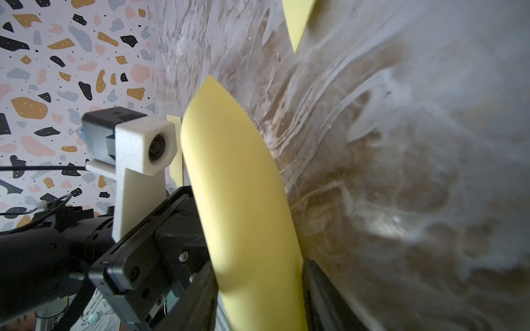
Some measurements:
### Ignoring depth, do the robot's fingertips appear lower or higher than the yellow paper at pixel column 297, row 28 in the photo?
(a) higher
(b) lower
b

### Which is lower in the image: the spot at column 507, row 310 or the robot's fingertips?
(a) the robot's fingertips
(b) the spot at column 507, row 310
b

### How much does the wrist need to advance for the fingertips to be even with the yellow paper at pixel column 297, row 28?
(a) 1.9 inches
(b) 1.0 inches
a

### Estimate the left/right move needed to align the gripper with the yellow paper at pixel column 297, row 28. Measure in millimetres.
Right: 17 millimetres

